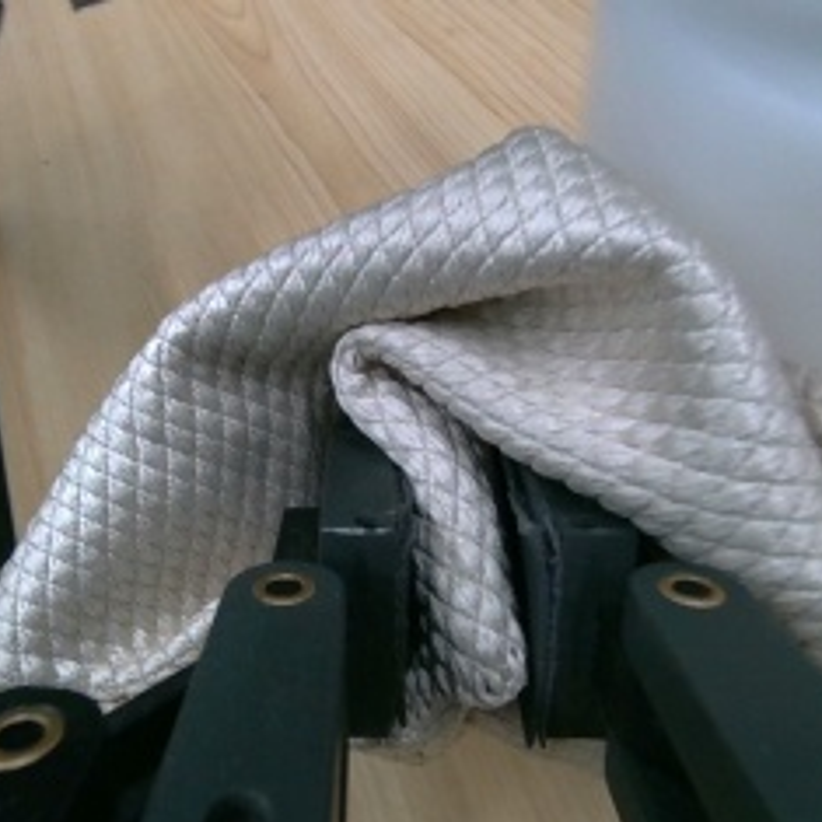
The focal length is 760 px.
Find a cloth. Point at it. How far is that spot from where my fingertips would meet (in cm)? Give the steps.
Where the fingertips would meet: at (439, 477), depth ≈ 11.2 cm
Cloth: at (515, 404), depth ≈ 8.2 cm
Forward = object depth − fingertip depth = 8.2 − 11.2 = -3.0 cm
Right of the fingertips ≈ 0.6 cm
Down from the fingertips ≈ -1.0 cm
Straight-line distance = √(forward² + right² + down²) = √((-3.0)² + 0.6² + (-1.0)²) = 3.2 cm
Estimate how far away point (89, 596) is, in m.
0.093
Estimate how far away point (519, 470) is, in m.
0.087
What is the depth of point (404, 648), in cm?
8.0
